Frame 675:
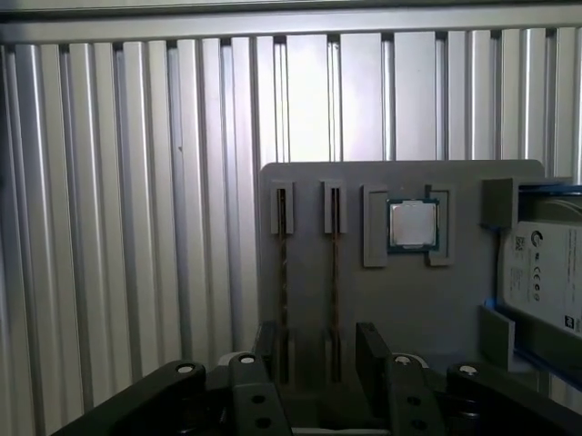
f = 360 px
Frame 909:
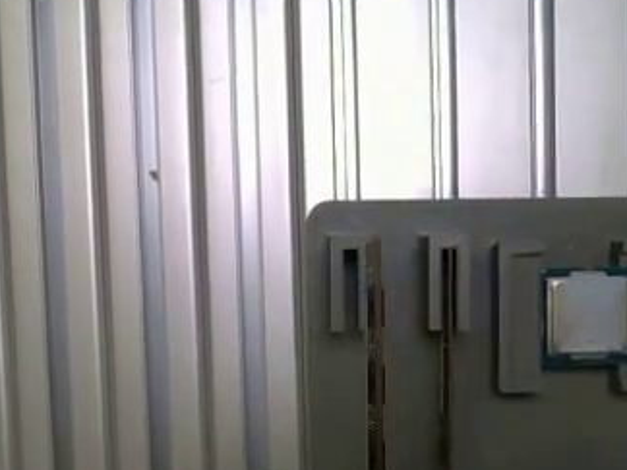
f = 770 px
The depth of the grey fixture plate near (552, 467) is 0.295 m.
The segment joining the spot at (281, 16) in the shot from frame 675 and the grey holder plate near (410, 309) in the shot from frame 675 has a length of 0.234 m.
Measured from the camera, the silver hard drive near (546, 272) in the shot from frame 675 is 0.208 m away.
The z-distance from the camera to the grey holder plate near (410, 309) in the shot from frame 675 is 0.265 m.
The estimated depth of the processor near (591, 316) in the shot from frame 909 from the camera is 0.285 m.
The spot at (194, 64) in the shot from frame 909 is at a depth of 0.311 m.
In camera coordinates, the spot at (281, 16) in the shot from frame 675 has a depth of 0.259 m.
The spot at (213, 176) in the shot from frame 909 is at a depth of 0.308 m.
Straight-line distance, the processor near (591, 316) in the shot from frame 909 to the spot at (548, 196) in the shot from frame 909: 0.051 m.
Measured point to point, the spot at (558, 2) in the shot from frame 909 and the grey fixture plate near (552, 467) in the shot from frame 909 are 0.183 m apart.
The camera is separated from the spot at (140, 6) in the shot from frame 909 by 0.316 m.
